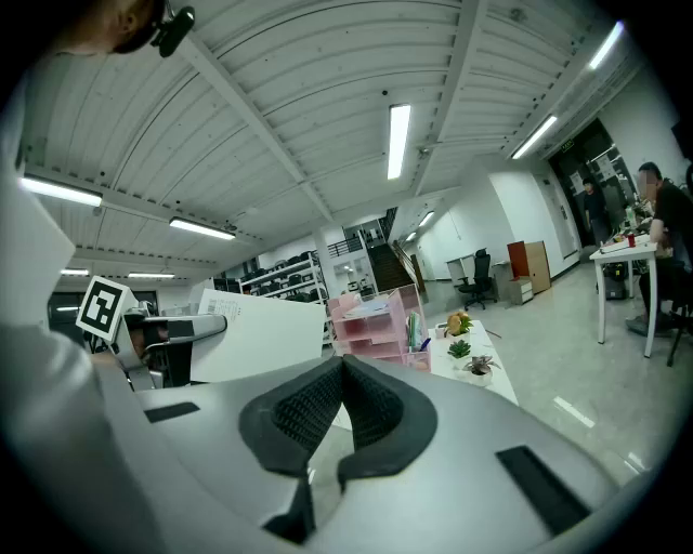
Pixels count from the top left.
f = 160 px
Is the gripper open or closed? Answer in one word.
Open
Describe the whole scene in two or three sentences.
A fisheye view shows a large indoor workspace with a ribbed white ceiling and bright tube lights. In front of the gripper there is a white table with small plants and a pink desk rack, with a large white object to the left. Further back are storage shelves, a staircase and an office chair, and people are near a white table on the right.
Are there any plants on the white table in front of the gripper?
Yes, there are small plants on the table.
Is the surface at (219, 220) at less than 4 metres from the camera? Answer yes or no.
yes
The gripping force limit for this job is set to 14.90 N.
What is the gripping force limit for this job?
The gripping force limit is 14.90 N.
